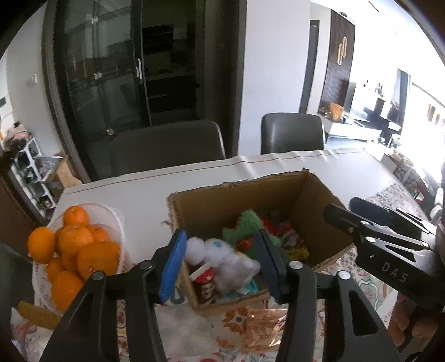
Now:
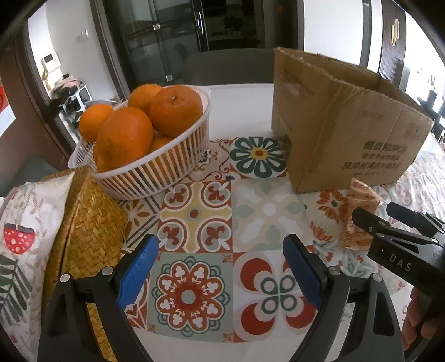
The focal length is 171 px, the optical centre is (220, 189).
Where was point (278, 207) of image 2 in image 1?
[190, 328]
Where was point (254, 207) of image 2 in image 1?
[173, 329]
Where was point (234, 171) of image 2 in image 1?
hidden
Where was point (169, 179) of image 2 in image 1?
hidden
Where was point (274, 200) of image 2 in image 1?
[186, 323]
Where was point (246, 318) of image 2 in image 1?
out of view
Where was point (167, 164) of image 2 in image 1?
hidden
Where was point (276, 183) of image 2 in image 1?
[187, 309]
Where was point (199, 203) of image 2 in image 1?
hidden
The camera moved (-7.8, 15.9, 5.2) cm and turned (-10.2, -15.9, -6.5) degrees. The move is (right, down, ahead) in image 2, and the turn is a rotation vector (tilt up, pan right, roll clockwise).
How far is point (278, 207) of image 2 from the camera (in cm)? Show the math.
Match in image 1: (190, 328)
Lens distortion: too large to triangulate
Estimated depth ≈ 19.9 cm
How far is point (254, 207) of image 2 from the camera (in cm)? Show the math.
Match in image 1: (173, 329)
Lens distortion: too large to triangulate
Estimated depth ≈ 20.3 cm
